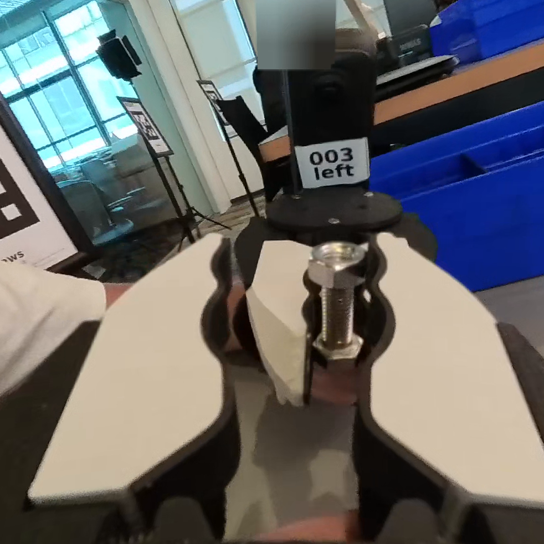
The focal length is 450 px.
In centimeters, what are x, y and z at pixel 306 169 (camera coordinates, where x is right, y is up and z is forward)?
(2.1, 5.8, 25.3)

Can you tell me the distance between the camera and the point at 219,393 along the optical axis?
0.252ft

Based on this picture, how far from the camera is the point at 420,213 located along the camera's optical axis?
344mm

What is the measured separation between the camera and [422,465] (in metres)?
0.064

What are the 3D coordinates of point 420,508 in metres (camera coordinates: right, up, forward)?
(0.020, -0.032, 0.058)

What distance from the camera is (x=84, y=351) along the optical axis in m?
0.087

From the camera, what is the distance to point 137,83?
460.0 cm

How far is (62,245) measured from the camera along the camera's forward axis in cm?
71.9

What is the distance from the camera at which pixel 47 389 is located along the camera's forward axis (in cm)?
7.9

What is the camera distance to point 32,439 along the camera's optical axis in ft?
0.233

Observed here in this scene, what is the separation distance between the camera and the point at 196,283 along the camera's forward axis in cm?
10.4
